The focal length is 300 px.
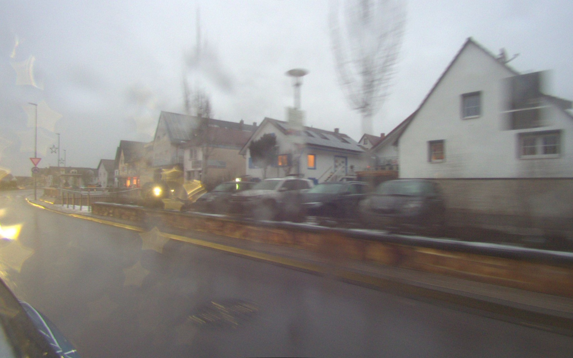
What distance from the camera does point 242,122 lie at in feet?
184

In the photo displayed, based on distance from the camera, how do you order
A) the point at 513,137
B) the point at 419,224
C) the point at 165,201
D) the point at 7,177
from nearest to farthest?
the point at 419,224, the point at 165,201, the point at 513,137, the point at 7,177

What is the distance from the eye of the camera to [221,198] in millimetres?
9169

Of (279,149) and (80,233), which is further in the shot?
(279,149)

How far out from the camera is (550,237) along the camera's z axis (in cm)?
396

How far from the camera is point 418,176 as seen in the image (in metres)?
18.6

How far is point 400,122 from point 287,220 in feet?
100

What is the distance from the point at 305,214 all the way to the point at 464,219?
10.4 ft

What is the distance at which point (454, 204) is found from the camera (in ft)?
15.0

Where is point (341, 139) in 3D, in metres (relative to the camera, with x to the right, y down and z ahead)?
(7.30, -4.60, 36.49)

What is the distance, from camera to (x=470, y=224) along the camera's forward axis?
181 inches

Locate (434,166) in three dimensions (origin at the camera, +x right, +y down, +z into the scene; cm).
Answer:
(917, -69, 1797)

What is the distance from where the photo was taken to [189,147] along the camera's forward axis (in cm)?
3972

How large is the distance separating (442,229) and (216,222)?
5166mm

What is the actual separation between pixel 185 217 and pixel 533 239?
770cm

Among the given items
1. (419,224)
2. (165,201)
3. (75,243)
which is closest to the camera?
(419,224)

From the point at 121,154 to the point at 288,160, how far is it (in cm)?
6729

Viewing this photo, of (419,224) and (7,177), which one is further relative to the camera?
(7,177)

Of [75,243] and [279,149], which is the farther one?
[279,149]

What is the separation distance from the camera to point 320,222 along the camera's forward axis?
6.92 metres

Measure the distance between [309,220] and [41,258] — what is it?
29821 mm

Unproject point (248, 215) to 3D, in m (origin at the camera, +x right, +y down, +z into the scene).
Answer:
(-0.80, 0.88, 7.15)

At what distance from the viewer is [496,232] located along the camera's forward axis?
4406 mm
